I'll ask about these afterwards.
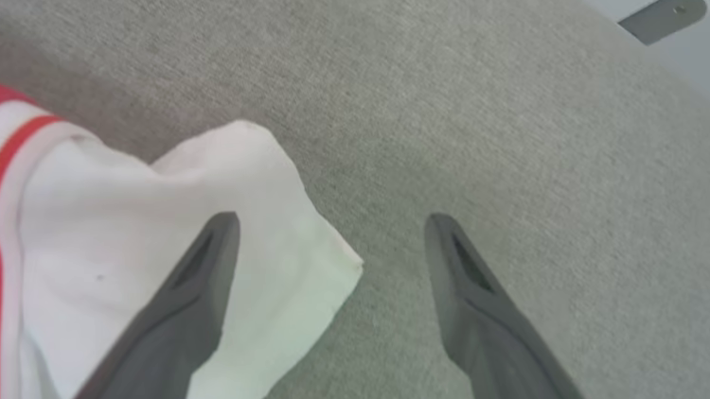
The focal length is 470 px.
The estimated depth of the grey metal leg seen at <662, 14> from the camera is forty centimetres.
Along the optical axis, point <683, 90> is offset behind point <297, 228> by twelve centimetres.
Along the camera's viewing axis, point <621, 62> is twenty-five centimetres out.
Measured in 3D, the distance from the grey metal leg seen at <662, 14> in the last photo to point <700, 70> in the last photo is nine centimetres.
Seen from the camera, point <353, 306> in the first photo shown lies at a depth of eighteen centimetres.
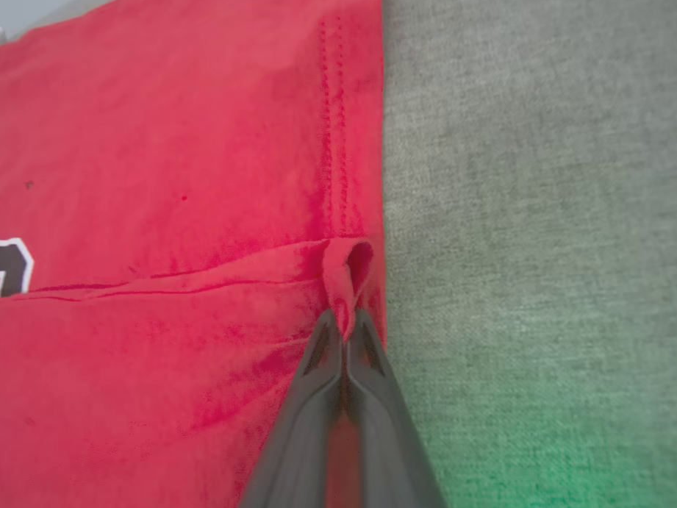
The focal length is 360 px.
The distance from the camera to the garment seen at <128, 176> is fourteen centimetres.
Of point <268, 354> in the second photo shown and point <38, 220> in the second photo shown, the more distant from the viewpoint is point <38, 220> in the second photo shown.
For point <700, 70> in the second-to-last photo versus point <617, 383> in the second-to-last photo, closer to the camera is point <617, 383> in the second-to-last photo.
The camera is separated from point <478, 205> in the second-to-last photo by twenty centimetres.
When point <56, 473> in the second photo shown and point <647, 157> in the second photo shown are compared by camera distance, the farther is point <56, 473> in the second photo shown.
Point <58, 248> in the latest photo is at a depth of fourteen centimetres.
